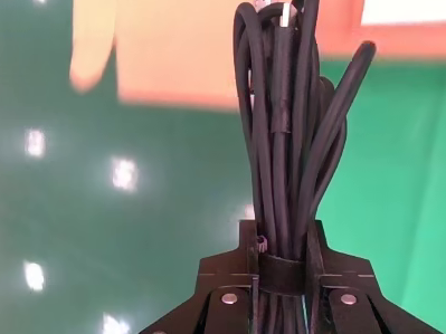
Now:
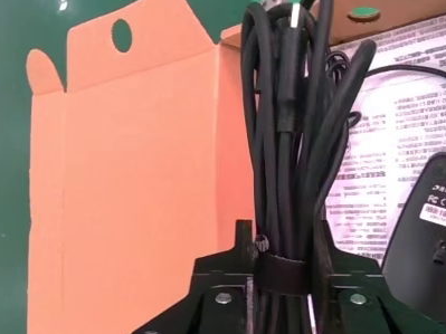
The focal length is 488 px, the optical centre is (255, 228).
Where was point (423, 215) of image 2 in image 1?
out of view
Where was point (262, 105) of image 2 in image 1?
moved
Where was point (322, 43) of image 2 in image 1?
moved
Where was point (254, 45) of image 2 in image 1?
moved
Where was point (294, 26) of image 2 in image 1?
moved
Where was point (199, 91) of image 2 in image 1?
out of view
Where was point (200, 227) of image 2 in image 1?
out of view
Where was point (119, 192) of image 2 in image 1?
out of view
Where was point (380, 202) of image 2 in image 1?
out of view
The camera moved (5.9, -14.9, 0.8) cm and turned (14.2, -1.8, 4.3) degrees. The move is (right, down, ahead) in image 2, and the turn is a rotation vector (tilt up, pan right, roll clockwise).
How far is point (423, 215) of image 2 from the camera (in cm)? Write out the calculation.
In image 1: out of view, so can't triangulate
Depth by eye ≈ 24.0 cm
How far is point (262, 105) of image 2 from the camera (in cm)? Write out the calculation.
In image 1: it moved, so can't triangulate
Depth by eye ≈ 14.8 cm
